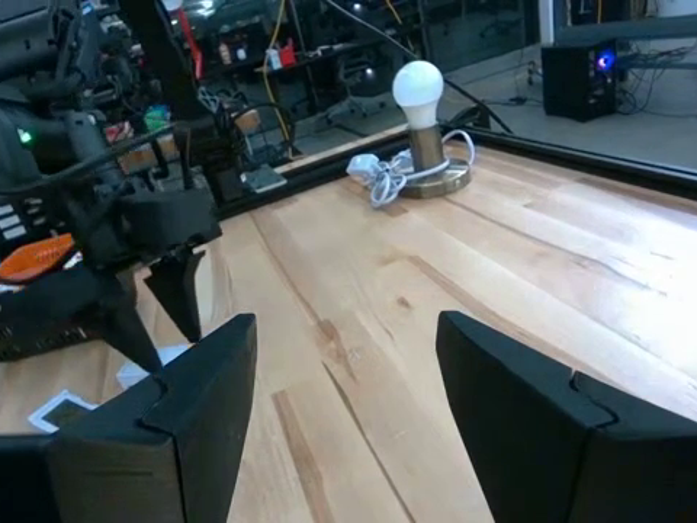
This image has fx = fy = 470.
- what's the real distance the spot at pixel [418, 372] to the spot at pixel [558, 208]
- Approximately 262 mm.
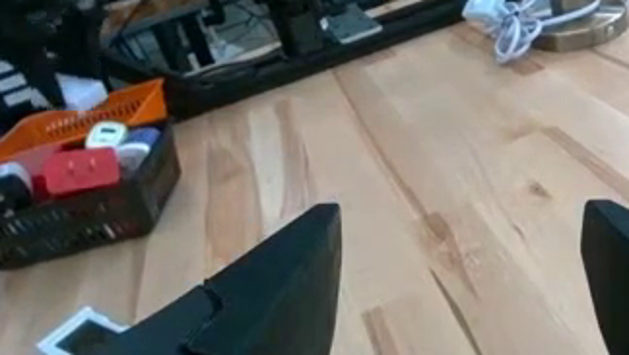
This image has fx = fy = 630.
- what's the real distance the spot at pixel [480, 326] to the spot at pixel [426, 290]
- Approximately 43 mm.
